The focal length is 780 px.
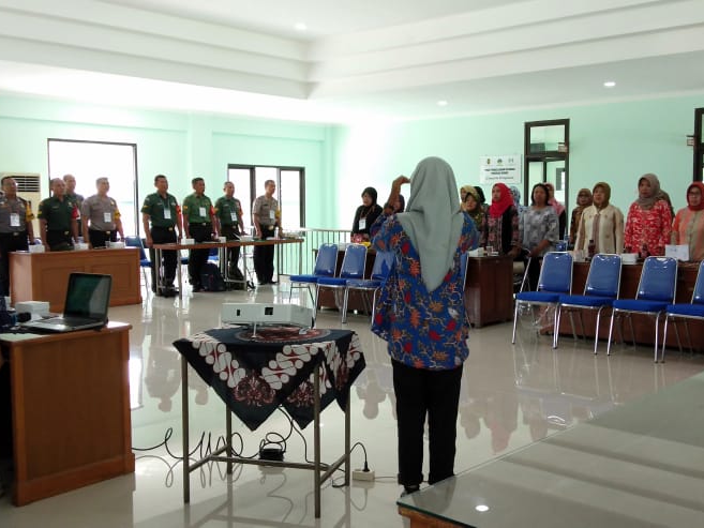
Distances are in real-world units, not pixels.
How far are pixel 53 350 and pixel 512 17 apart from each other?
718 cm

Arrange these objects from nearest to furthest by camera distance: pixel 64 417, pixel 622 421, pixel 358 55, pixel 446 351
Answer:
pixel 622 421 → pixel 446 351 → pixel 64 417 → pixel 358 55

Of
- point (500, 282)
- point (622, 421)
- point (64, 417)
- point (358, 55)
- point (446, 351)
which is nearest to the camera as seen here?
point (622, 421)

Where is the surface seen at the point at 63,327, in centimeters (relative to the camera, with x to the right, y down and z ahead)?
(-129, 28, 360)

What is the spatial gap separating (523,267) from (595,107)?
428 centimetres

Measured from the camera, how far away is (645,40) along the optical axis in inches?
320

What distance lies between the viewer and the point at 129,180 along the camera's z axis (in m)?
13.5

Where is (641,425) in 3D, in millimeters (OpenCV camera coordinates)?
(790, 442, 2067)

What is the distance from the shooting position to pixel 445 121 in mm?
13928

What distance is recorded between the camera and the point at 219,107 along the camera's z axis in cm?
1296

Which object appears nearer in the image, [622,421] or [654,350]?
[622,421]

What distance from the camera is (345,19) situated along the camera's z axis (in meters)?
9.86

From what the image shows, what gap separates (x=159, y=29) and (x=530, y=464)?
9130 mm

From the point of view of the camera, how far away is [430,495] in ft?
5.23

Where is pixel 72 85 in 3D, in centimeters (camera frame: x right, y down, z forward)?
(-372, -239, 1067)

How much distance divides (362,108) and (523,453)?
1151cm

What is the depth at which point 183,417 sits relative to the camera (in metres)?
3.46

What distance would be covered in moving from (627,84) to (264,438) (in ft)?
25.7

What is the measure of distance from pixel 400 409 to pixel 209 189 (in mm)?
11650

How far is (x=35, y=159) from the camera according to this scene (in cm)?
1215

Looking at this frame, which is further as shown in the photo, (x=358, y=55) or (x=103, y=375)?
(x=358, y=55)

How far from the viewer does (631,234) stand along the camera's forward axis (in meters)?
7.35

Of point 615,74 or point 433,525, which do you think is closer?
point 433,525
